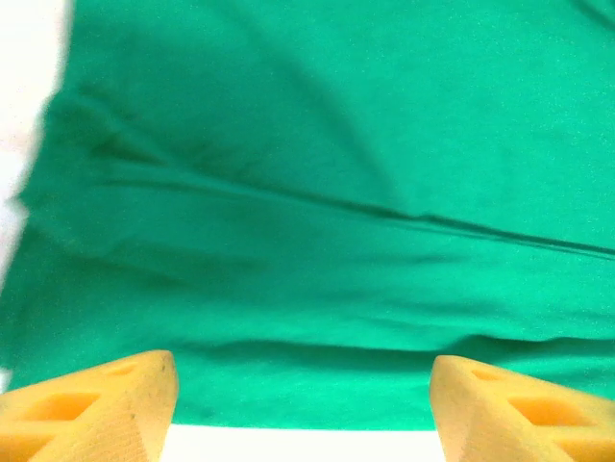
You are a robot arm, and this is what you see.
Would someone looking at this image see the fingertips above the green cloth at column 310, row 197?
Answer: no
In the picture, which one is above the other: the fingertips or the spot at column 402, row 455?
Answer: the fingertips
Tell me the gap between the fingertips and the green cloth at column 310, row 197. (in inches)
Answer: 3.2in
